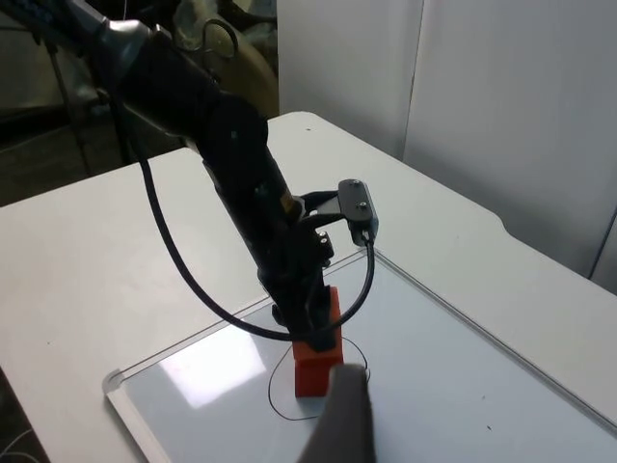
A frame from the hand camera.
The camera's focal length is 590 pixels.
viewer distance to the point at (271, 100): 183.8 centimeters
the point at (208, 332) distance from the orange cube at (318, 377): 16.4 centimeters
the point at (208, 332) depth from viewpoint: 69.4 centimeters
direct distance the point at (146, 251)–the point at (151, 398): 26.0 centimeters
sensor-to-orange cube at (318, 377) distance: 59.7 centimeters
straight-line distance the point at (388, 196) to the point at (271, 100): 99.7 centimeters
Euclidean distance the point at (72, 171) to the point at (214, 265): 174.2 centimeters
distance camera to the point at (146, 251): 81.9 centimeters
